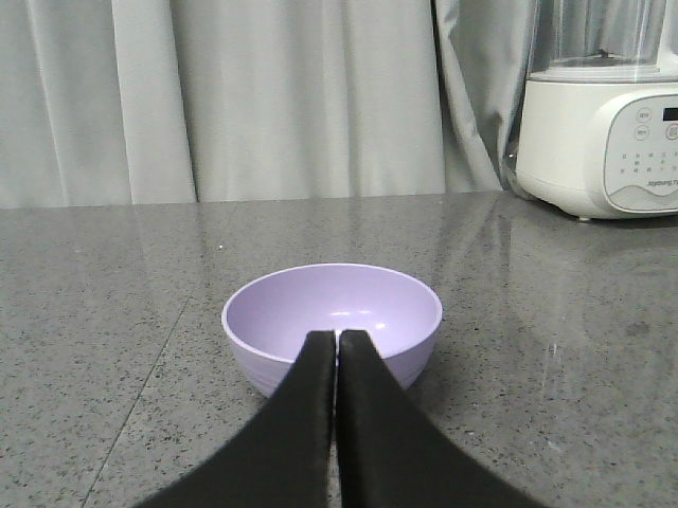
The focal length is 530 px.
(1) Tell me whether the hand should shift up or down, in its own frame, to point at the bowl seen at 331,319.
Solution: down
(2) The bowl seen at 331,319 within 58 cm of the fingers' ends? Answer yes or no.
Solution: yes
